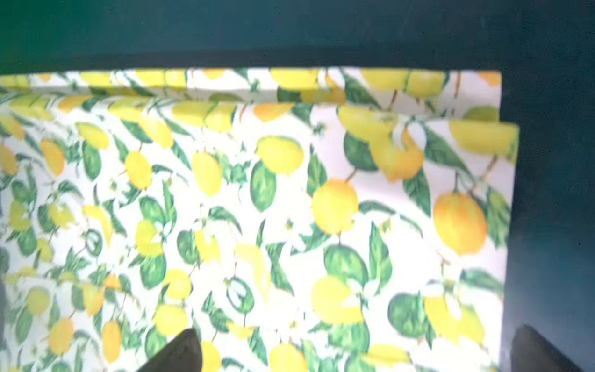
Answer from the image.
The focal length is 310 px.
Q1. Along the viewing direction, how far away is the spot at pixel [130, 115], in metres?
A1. about 0.187 m

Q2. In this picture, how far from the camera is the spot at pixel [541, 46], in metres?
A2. about 0.108 m

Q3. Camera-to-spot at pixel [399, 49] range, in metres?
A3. about 0.135 m

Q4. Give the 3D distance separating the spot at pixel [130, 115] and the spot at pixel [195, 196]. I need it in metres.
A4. about 0.054 m

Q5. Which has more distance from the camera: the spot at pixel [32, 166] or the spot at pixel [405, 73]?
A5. the spot at pixel [32, 166]

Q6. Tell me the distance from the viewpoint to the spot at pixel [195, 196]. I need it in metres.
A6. about 0.186 m

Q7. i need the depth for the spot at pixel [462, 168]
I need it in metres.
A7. about 0.106 m

